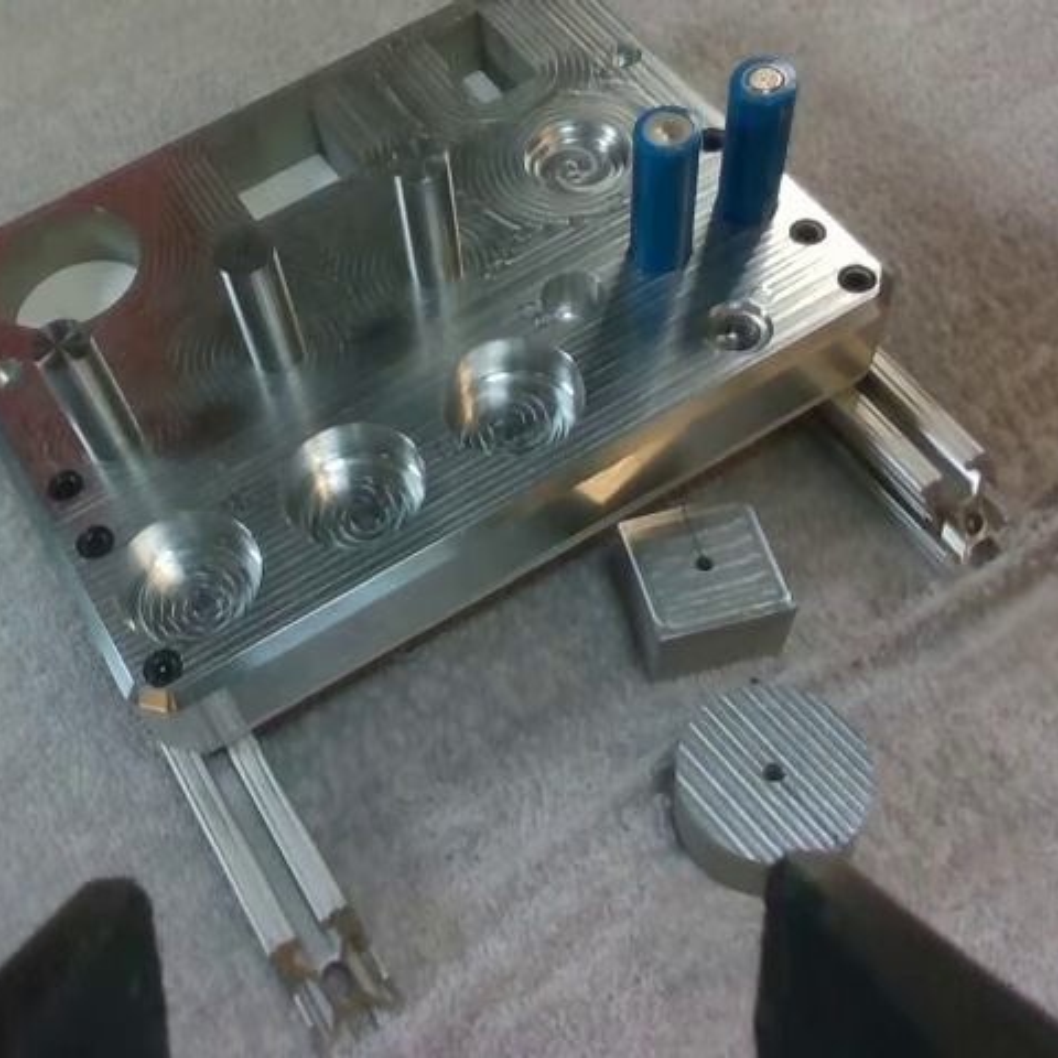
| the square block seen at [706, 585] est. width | 4.3 cm. |
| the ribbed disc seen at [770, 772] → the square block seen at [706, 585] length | 5.6 cm. |
